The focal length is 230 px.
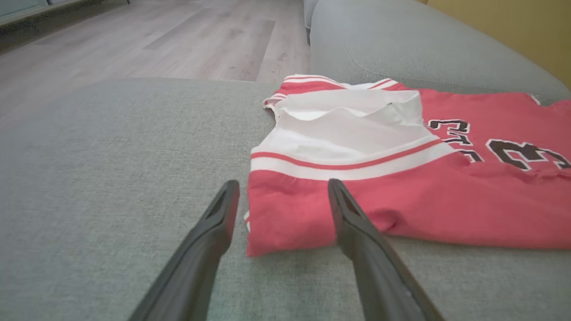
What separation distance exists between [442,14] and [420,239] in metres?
1.134

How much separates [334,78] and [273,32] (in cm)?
145.0

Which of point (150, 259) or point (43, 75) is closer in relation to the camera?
point (150, 259)

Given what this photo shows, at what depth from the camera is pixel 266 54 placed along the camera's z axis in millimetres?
1388

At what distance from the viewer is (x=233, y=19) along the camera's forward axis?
76.72 inches

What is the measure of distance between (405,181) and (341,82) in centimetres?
42.0

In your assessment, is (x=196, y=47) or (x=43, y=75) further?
(x=196, y=47)

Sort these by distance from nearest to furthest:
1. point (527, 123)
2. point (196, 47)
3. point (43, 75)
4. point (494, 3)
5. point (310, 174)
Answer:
1. point (310, 174)
2. point (527, 123)
3. point (494, 3)
4. point (43, 75)
5. point (196, 47)

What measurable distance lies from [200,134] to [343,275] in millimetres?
159

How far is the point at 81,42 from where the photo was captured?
1357 millimetres

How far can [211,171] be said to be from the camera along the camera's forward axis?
16.7 cm

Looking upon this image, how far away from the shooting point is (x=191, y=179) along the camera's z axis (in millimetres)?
161

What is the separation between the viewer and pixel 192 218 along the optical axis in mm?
138

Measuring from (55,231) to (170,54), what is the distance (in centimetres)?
145.0

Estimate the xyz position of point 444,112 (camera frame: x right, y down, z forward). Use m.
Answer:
(0.182, -0.055, 0.260)

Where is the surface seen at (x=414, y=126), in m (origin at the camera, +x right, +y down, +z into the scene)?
(0.095, -0.025, 0.167)

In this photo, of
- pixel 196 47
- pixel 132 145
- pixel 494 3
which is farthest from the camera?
pixel 196 47

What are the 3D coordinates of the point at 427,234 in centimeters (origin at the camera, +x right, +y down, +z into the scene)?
(8.0, 4.2, 12.6)

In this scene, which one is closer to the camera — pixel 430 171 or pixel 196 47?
pixel 430 171

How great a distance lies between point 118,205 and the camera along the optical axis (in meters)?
0.142

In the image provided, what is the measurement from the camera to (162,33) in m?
1.573

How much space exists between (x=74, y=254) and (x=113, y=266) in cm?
2.6

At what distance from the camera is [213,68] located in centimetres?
120.2
